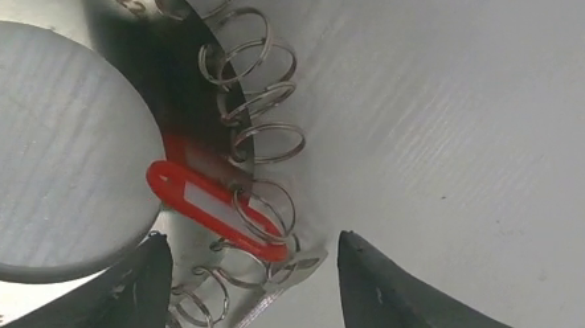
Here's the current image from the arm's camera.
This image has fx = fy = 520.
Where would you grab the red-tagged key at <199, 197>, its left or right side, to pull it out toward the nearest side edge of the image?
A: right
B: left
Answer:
B: left
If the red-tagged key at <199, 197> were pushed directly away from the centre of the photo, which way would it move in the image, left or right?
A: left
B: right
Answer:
A: left
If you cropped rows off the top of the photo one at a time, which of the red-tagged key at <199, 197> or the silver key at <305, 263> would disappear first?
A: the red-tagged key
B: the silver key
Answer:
A: the red-tagged key
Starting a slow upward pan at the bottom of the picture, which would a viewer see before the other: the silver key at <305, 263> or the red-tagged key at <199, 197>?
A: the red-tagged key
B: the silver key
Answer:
B: the silver key
